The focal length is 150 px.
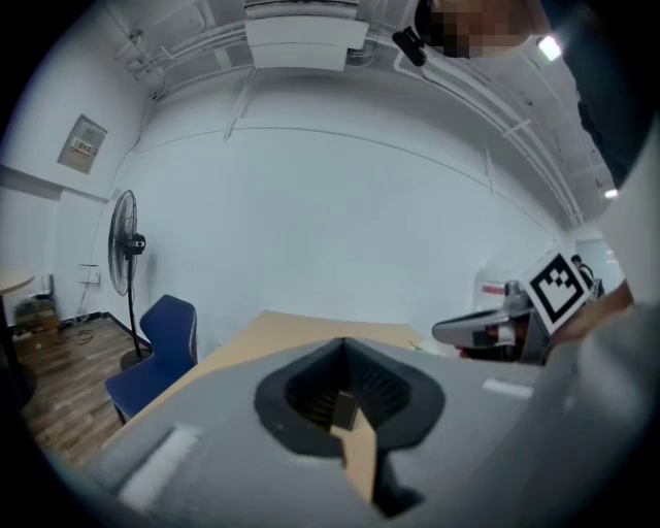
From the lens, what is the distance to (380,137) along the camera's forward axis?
1031 millimetres

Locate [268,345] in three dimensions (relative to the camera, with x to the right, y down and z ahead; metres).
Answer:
(-0.270, 0.340, 0.565)

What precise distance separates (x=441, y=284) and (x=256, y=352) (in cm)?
126.1

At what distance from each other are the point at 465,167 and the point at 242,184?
1.962m

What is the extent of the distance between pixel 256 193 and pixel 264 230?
27.8 cm

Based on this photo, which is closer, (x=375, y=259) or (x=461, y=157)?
(x=375, y=259)

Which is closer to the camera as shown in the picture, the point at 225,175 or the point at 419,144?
the point at 225,175

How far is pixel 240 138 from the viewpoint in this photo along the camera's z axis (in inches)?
36.97

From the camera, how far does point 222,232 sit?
3.058 feet

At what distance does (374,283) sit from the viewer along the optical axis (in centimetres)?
101.1

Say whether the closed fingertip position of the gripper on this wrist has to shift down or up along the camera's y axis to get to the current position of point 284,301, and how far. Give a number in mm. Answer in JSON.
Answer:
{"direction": "down", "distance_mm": 196}

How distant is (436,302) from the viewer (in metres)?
1.051

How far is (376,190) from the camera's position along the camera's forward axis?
1021 mm

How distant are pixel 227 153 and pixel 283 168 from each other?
20.59 inches

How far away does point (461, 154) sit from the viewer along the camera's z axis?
1.126 metres

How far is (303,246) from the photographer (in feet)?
3.205

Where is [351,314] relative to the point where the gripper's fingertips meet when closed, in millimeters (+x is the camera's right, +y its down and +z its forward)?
(100, 283, 885)

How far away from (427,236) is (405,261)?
26.7 centimetres

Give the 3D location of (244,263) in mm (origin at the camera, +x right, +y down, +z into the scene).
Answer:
(-593, 3, 945)

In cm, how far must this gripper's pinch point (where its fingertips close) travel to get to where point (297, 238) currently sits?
92.3

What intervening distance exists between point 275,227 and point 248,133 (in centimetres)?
87.4

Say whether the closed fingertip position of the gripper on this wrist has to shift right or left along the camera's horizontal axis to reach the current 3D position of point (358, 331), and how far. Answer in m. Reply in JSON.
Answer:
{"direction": "right", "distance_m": 0.127}

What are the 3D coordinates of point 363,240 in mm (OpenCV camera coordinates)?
(190, -147, 1009)

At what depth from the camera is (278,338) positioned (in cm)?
64.0
